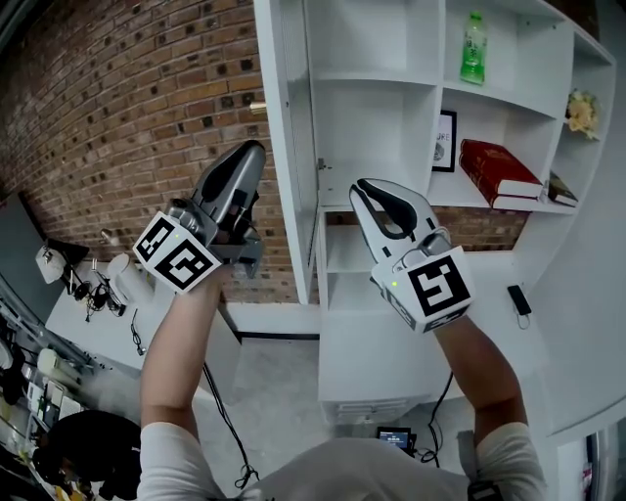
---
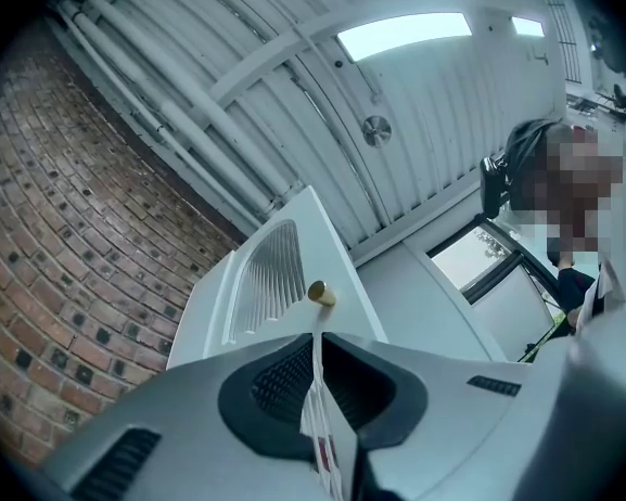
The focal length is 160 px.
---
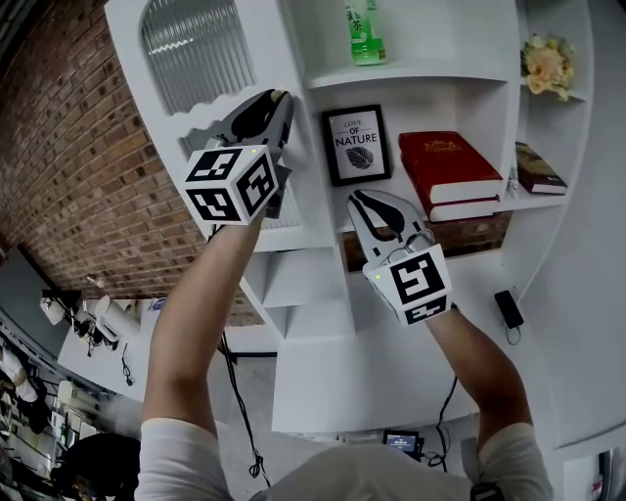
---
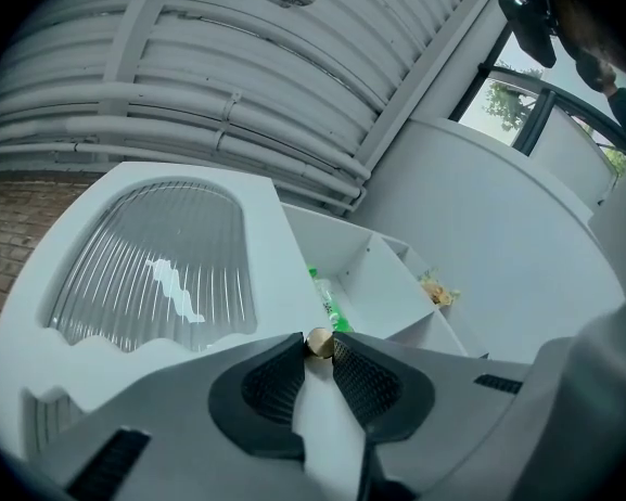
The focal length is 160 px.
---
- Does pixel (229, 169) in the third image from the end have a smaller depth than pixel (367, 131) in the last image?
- Yes.
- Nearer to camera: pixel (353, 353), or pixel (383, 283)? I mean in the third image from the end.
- Pixel (353, 353).
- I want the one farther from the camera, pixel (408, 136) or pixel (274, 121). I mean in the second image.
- Pixel (408, 136).
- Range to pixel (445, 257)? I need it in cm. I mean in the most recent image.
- 81.3 centimetres.
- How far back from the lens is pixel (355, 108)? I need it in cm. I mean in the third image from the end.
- 103.2 centimetres.
